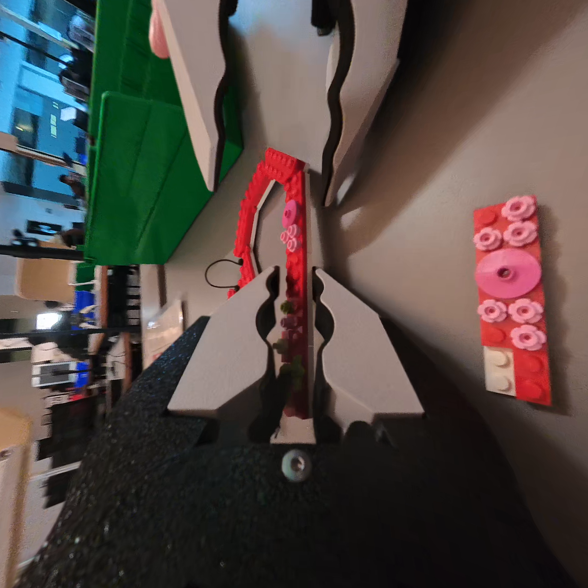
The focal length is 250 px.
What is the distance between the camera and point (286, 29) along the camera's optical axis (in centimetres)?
18.5

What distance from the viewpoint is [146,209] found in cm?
26.5

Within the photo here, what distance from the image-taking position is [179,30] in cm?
8.6

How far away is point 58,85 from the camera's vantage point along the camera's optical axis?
4.56 meters

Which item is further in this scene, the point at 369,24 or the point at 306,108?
the point at 306,108

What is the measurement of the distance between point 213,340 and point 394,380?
0.06 metres

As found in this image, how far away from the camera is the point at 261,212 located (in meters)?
0.20

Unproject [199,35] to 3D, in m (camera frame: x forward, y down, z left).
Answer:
(0.087, -0.091, 0.033)

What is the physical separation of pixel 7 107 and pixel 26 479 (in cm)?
776.8

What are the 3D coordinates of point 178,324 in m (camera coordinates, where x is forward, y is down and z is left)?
(0.336, 0.041, 0.157)

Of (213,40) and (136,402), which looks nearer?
(136,402)

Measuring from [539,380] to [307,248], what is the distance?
0.10 m

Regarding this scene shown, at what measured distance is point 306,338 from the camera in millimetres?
118

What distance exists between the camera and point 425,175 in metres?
0.11

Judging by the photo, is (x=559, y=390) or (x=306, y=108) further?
(x=306, y=108)

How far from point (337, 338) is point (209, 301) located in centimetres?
21.7

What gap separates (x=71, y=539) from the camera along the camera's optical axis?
43mm

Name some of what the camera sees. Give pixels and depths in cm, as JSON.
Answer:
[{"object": "white brick", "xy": [500, 371], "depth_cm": 8.4}, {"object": "grey table", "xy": [413, 127], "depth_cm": 11.2}, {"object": "green bin", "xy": [137, 178], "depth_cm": 22.1}]
